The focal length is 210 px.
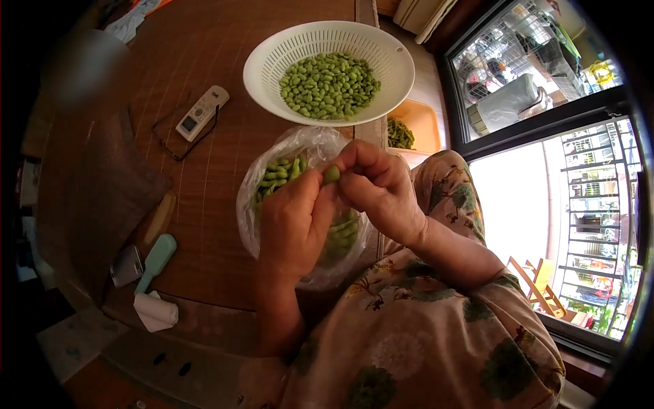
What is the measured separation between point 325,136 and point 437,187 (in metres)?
0.322

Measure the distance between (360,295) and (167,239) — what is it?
0.363 m

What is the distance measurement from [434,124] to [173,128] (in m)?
0.869

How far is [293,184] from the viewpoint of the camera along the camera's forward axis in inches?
7.69

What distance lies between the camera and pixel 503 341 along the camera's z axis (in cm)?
13.1

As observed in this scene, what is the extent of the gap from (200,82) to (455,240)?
1.886 ft

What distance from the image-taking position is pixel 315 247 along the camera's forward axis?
0.657 feet

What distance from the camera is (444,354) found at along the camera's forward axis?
6.19 inches

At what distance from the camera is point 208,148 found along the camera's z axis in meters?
0.330

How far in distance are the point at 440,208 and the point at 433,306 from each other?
0.323 meters

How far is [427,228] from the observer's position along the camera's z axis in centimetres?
21.3

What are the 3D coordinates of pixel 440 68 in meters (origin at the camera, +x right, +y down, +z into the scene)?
(0.682, -0.951, 0.949)

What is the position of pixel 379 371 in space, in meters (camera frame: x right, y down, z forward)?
(0.050, 0.168, 0.179)

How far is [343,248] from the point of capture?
1.119ft

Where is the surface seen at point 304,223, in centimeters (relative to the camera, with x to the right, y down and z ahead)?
(-2.6, 0.6, 18.5)

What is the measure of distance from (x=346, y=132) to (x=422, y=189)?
302 mm

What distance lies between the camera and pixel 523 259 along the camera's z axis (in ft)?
4.073

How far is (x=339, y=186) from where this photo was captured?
0.201 metres
